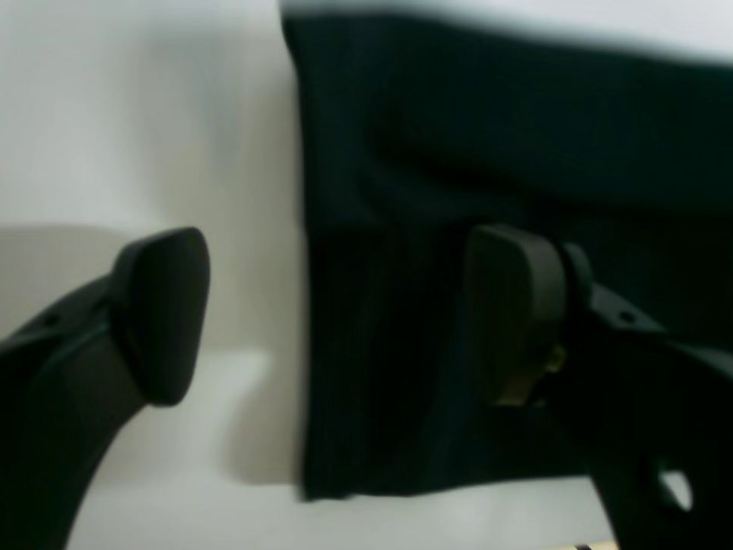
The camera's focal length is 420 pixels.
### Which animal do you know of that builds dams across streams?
The beaver

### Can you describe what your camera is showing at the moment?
A blurry close-up shows a dark, wrinkled piece of fabric lying on a pale surface, with two black gripper fingers reaching in from the left and right.

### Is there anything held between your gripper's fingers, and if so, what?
Nothing appears to be held

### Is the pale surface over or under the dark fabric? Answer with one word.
Under

### What's the distance to the spot @ <538, 138> from the camera position?
About 162 mm from the camera.

### distance the spot at pixel <128, 523> and the spot @ <538, 138>
Approximately 207 mm.

